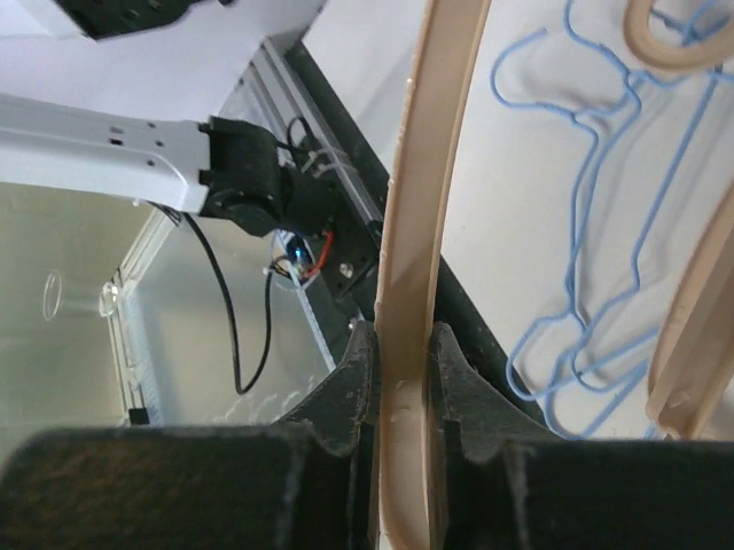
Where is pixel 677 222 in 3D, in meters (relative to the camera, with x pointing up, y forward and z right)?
(0.033, 0.295, 0.197)

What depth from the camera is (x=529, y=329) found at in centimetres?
35.5

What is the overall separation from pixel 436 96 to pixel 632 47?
0.867 feet

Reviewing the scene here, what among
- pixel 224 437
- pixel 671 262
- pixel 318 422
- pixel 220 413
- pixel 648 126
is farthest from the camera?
pixel 220 413

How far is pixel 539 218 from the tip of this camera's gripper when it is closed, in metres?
0.253

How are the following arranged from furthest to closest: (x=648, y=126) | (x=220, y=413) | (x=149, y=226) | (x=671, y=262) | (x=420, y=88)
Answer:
(x=149, y=226)
(x=220, y=413)
(x=648, y=126)
(x=671, y=262)
(x=420, y=88)

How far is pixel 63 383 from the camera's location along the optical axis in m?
0.896

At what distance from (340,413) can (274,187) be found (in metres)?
0.380

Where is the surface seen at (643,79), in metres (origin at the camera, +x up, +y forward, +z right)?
(0.135, 0.323, 0.191)

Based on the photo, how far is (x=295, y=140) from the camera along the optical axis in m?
0.597

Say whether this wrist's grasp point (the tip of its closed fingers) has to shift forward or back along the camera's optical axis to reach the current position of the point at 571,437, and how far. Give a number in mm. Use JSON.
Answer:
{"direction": "forward", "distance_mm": 173}

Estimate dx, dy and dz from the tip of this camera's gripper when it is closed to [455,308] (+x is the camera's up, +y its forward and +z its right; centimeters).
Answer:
(-1.1, 26.2, 6.2)

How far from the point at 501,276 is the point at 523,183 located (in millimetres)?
75

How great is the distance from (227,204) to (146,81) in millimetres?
373

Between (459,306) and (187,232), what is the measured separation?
0.517 meters

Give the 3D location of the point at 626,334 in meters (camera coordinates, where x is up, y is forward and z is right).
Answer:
(-0.039, 0.308, 0.170)

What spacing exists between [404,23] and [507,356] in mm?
356

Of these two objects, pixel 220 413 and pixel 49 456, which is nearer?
pixel 49 456

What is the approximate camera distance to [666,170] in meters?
0.304

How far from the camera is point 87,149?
371mm

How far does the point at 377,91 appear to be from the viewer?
51.8 cm

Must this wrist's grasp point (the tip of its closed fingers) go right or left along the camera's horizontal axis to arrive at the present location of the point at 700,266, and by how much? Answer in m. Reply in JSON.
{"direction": "right", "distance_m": 0.181}

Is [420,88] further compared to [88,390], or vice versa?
[88,390]

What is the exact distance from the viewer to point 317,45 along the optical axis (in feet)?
2.006

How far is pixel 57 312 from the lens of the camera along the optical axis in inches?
35.10

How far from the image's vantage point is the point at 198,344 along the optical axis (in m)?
0.704

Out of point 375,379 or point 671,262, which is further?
point 671,262
